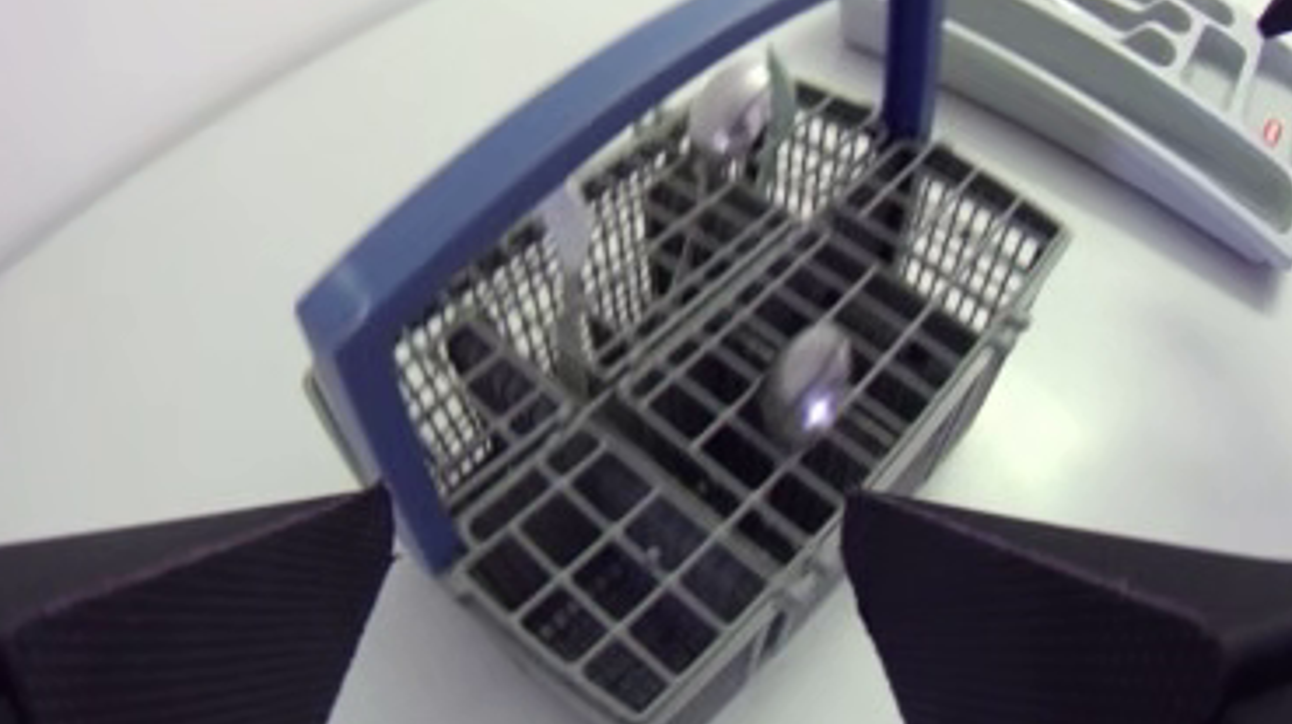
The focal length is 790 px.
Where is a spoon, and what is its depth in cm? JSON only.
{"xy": [807, 372], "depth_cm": 20.2}
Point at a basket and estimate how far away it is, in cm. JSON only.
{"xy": [719, 400], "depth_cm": 22.2}
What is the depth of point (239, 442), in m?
0.358
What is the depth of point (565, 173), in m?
0.145
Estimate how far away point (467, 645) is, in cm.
28.9
